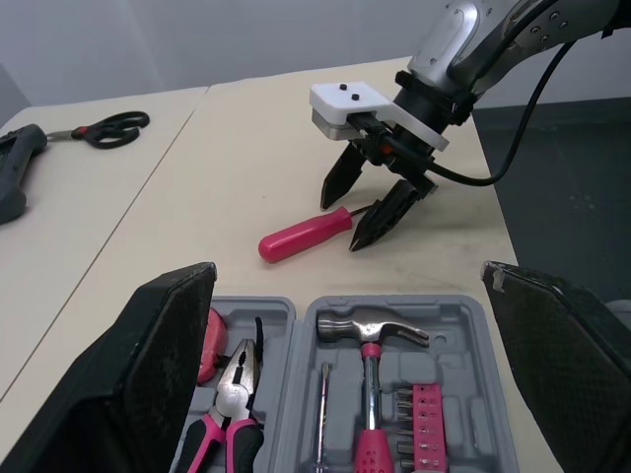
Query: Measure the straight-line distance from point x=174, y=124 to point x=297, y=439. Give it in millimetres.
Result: approximately 499 mm
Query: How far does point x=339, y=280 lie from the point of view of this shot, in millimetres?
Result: approximately 317 mm
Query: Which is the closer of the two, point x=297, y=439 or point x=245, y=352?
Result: point x=297, y=439
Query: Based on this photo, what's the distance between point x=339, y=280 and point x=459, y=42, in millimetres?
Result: approximately 193 mm
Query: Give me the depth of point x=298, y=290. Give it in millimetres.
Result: approximately 318 mm
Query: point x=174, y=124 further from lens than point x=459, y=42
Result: yes
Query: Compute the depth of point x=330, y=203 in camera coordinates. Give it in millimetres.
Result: approximately 377 mm
